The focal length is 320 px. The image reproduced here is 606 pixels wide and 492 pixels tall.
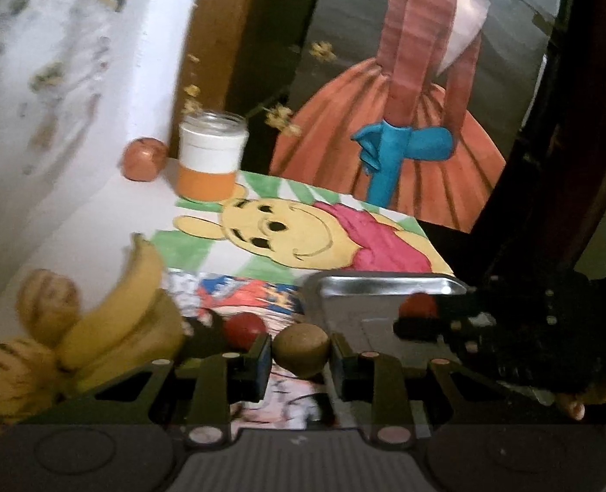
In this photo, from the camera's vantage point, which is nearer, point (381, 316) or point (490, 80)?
point (381, 316)

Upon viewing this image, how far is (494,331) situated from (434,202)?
0.704m

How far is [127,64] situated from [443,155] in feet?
2.299

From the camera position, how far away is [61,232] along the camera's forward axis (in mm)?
267

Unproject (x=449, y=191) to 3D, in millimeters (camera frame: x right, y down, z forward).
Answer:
(386, -147, 780)

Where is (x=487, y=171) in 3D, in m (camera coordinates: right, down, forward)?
(0.500, -0.208, 0.752)

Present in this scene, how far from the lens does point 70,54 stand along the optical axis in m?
0.179

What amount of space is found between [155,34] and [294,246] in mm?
374

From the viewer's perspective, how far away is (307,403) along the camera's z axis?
201 mm

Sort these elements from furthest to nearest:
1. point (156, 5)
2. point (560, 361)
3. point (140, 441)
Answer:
1. point (156, 5)
2. point (560, 361)
3. point (140, 441)

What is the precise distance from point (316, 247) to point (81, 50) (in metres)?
0.334

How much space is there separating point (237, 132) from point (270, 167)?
354mm

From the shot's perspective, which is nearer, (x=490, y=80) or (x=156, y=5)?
(x=156, y=5)

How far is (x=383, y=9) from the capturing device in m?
0.530

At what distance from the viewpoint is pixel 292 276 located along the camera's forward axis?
31.8cm

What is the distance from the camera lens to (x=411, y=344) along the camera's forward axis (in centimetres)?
27.0

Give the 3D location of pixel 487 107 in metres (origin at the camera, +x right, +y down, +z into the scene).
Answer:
(0.460, -0.354, 0.654)

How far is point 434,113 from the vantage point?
0.663 m

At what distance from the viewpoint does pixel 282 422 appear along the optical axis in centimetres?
18.4

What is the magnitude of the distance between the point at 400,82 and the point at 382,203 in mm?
304

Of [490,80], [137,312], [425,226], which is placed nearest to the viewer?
[137,312]

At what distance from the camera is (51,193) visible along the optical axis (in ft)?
0.846

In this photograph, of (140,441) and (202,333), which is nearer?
(140,441)
